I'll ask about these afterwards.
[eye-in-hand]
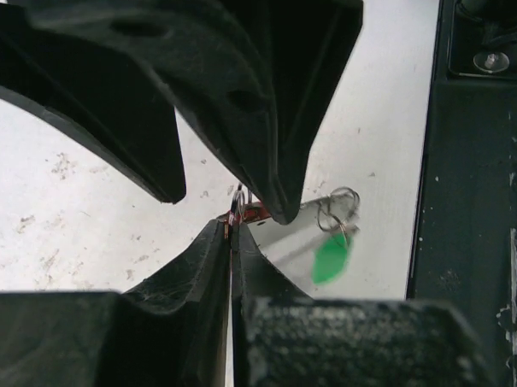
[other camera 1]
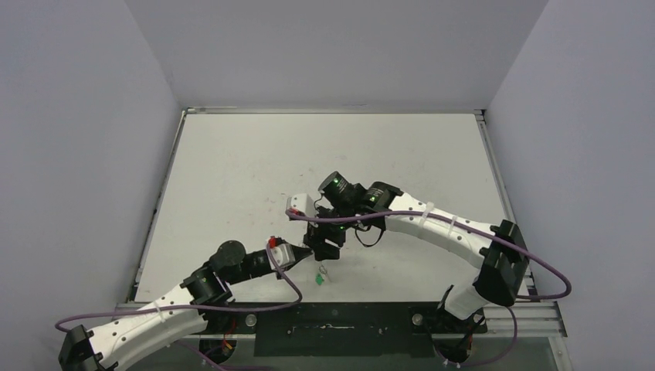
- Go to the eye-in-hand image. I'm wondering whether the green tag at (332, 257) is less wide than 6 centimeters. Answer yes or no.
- Yes
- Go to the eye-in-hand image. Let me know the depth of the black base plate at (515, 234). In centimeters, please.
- 27 centimeters
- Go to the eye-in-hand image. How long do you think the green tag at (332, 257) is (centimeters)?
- 4 centimeters
